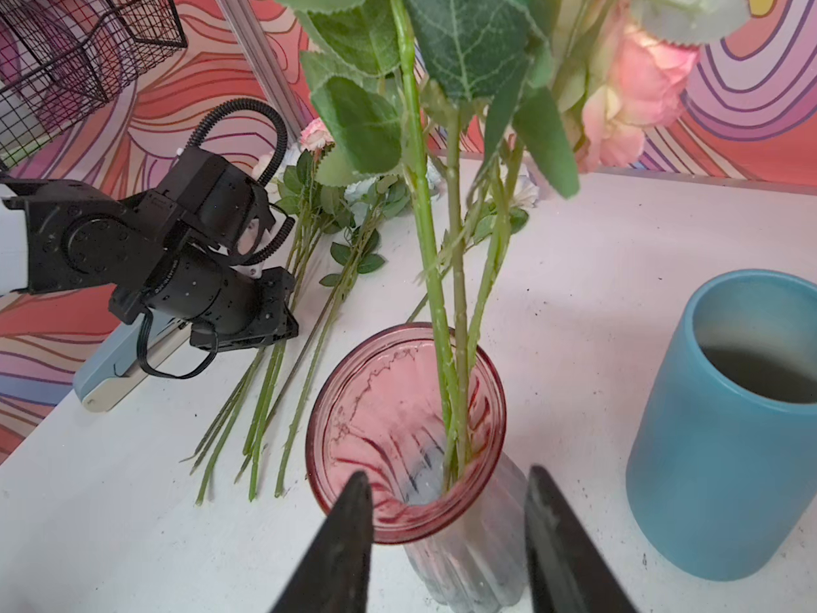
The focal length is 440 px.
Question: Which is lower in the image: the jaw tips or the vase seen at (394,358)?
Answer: the jaw tips

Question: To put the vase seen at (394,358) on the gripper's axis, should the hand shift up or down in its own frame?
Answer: down

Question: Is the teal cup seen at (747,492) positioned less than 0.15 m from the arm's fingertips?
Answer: no

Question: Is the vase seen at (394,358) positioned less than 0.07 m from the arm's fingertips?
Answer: no

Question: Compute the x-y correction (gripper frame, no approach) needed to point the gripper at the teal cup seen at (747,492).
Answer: 0.149 m to the right and 0.113 m down

